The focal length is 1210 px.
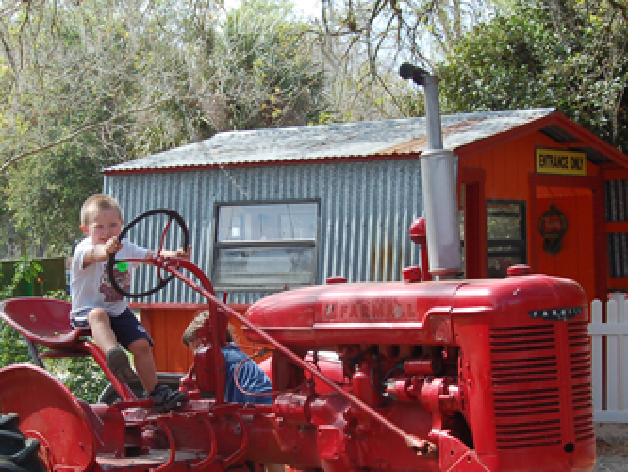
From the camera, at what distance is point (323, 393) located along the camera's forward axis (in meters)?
4.64

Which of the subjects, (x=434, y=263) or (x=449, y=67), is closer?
(x=434, y=263)

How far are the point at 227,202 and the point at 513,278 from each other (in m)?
6.83

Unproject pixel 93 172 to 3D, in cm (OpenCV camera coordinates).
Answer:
(-628, -180, 3433)

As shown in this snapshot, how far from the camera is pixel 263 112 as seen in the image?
812 inches

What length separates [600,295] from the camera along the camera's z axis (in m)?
12.2

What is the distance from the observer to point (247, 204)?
35.0ft

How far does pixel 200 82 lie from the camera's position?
1220 cm

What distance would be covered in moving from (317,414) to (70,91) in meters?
10.4

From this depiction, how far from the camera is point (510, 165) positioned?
1101cm

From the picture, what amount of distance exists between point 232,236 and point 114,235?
5.58 metres

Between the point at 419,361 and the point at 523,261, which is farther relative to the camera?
the point at 523,261

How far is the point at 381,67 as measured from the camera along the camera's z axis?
12318 mm

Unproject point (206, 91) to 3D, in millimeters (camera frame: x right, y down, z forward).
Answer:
(-1090, -1453, 12302)

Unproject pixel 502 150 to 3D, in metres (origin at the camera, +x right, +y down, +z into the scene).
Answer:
(1.66, -0.75, 10.90)

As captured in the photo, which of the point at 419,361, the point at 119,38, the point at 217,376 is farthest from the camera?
the point at 119,38

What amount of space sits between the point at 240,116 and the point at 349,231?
7.40 m

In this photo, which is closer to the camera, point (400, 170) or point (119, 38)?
point (400, 170)

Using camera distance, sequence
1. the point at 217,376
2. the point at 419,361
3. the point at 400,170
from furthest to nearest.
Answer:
the point at 400,170
the point at 217,376
the point at 419,361

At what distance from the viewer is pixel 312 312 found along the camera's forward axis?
4.69m

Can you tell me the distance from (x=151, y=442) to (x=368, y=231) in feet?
17.3

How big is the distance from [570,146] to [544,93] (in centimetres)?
294

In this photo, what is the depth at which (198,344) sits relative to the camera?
515cm
